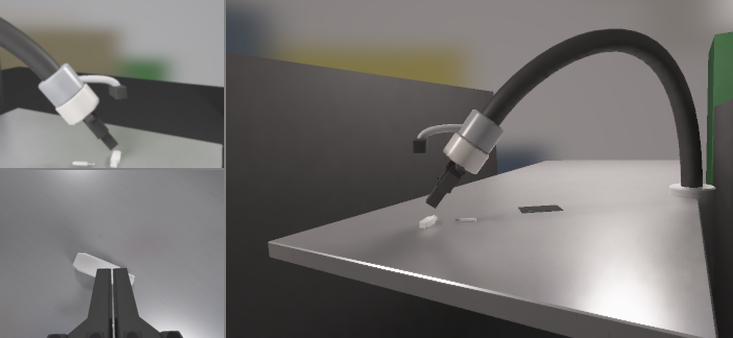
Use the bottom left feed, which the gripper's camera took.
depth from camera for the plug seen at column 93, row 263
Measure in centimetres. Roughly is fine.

12 cm

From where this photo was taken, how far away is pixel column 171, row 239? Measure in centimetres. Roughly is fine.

15 cm

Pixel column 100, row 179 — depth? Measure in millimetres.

144 mm

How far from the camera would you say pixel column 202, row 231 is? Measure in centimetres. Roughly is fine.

15 cm

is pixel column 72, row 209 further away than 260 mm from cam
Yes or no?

No

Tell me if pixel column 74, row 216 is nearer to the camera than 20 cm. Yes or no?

Yes

